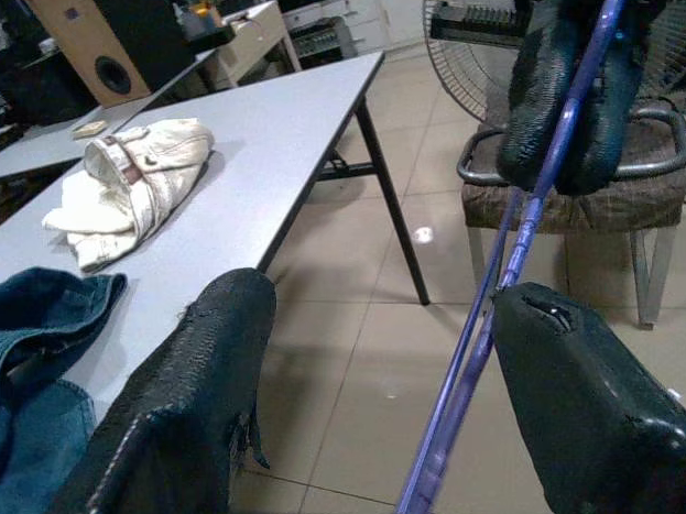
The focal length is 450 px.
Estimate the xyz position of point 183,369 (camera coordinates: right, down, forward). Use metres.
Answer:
(-0.023, 0.016, 0.064)

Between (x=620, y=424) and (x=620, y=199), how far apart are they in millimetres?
885

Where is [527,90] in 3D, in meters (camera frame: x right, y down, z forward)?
(0.053, -0.048, 0.128)

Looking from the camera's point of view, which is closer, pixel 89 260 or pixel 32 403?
pixel 32 403

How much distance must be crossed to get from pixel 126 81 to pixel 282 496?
119.5 cm

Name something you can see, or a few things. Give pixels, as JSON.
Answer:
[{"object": "wire", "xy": [525, 234]}]

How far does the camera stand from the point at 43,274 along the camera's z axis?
476 millimetres

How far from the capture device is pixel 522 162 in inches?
4.69

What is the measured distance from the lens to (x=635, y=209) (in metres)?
0.796

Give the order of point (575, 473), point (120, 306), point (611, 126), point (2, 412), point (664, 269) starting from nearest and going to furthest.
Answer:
point (575, 473) < point (611, 126) < point (2, 412) < point (120, 306) < point (664, 269)

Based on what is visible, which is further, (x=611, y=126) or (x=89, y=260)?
(x=89, y=260)

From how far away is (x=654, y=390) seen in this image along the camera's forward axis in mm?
62

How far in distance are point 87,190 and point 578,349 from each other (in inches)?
31.60

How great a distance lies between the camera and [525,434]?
3.36 inches

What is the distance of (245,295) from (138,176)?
660 mm

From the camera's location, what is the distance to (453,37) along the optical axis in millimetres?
179

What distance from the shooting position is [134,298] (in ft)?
1.740

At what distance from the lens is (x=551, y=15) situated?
139 millimetres
